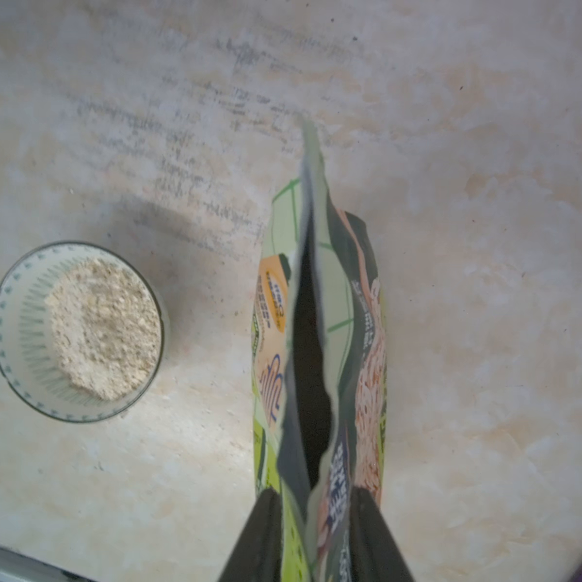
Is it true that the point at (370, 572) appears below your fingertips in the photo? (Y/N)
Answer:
Y
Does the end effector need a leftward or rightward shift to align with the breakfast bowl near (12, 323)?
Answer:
left
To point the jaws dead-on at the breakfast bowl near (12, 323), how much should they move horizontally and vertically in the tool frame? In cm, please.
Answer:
left 21.4; down 2.1
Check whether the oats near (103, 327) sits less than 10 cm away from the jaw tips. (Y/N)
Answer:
N
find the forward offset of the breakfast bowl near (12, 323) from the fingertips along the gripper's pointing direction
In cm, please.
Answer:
13.1
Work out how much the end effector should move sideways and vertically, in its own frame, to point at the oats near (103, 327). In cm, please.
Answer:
left 15.8; down 2.8
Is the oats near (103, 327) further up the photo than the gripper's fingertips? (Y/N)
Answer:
Y
